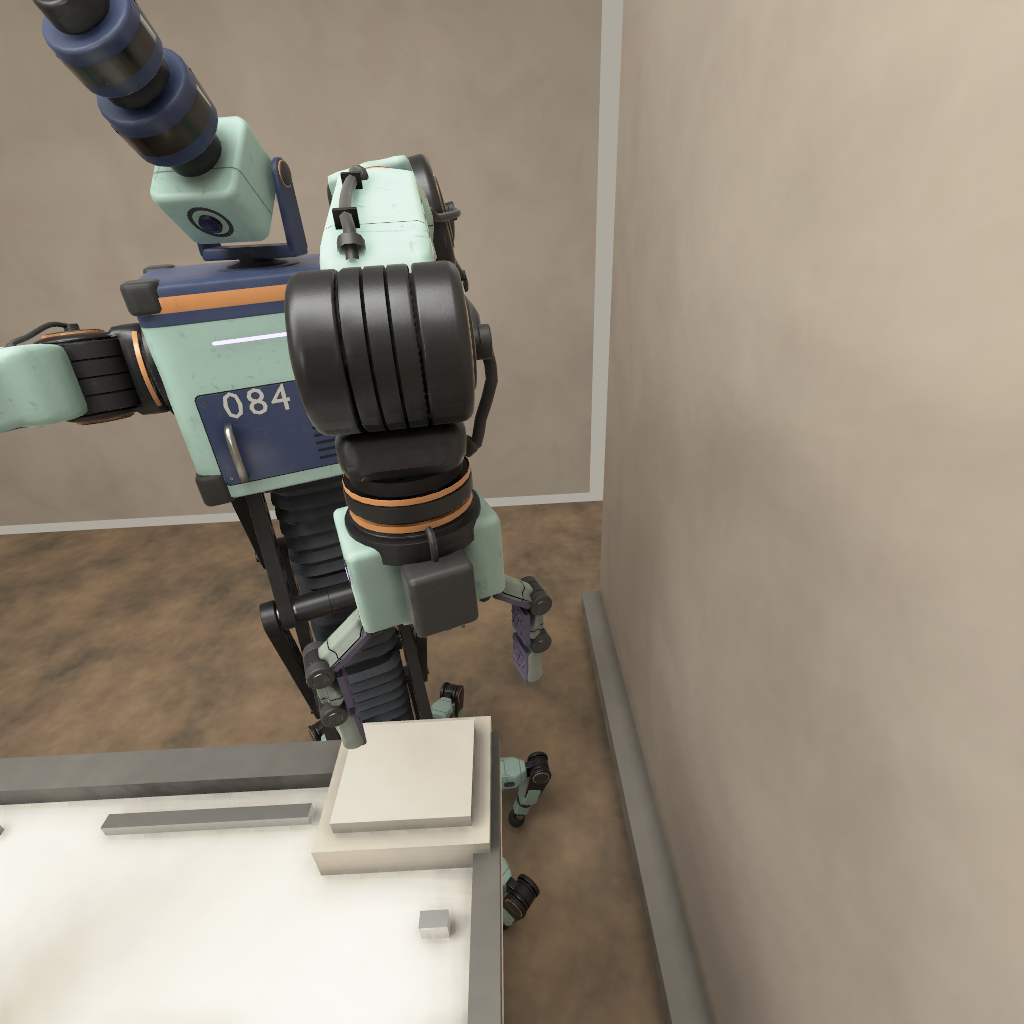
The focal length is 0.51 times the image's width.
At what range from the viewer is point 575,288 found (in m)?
2.586

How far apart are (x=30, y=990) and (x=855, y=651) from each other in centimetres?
91.1

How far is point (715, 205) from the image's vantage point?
854 millimetres

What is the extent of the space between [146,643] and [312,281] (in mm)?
2581

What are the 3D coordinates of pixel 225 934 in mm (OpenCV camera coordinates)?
(-310, 457, 590)

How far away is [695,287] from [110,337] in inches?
34.76

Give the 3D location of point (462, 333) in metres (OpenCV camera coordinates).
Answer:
(-0.019, -0.069, 0.212)

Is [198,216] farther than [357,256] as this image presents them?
Yes

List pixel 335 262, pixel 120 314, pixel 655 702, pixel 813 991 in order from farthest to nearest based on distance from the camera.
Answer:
pixel 120 314
pixel 655 702
pixel 813 991
pixel 335 262

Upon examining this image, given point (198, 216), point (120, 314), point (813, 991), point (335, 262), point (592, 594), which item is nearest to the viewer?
point (335, 262)

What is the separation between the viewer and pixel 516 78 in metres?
2.175

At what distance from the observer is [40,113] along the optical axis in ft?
7.197

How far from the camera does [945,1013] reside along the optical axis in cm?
46.3

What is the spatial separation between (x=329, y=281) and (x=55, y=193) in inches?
122.45

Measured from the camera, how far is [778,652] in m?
0.728

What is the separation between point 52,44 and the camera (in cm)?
44.7

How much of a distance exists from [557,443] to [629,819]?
1947 millimetres

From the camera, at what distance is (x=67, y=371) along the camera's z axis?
0.610 m

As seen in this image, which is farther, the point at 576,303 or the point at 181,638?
the point at 576,303

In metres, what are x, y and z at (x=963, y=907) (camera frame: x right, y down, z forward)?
(0.362, 0.317, 0.437)

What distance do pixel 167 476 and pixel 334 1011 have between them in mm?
3129

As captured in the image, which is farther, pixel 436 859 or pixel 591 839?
pixel 591 839

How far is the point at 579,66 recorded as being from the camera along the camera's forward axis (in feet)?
7.090
